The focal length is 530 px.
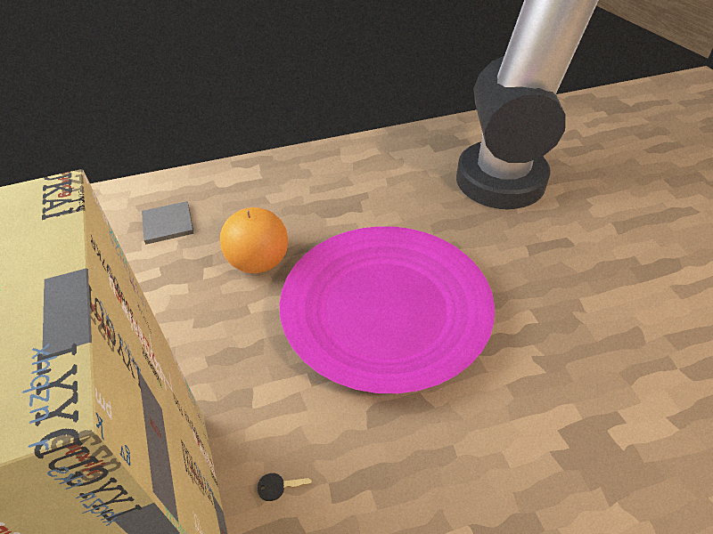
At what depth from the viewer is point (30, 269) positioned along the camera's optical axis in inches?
10.06

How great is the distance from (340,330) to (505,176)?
33.0 centimetres

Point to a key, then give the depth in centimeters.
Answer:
(277, 486), 48.7 centimeters

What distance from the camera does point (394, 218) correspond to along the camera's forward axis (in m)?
0.741

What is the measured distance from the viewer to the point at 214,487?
1.524ft

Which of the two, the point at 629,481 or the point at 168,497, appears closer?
the point at 168,497

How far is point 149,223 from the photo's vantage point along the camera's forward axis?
0.732 meters

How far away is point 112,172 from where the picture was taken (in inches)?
90.42

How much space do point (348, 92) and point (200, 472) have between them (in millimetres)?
2554

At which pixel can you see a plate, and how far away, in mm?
(387, 310), 624 mm

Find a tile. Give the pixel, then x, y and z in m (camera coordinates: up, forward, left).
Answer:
(167,222), at (0.061, 0.732, 0.264)

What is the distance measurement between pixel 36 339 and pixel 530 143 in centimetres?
60.9

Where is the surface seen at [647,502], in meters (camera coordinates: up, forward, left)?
(-0.212, 0.474, -0.262)

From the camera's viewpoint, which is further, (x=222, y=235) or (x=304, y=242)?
(x=304, y=242)

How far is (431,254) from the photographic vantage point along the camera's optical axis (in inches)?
26.49

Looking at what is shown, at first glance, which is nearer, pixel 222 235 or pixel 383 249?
pixel 222 235

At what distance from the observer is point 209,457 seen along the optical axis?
49.5 cm

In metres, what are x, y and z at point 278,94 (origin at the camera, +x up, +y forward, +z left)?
(0.894, 2.727, 0.404)

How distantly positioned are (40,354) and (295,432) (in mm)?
338

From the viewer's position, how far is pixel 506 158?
0.696 m
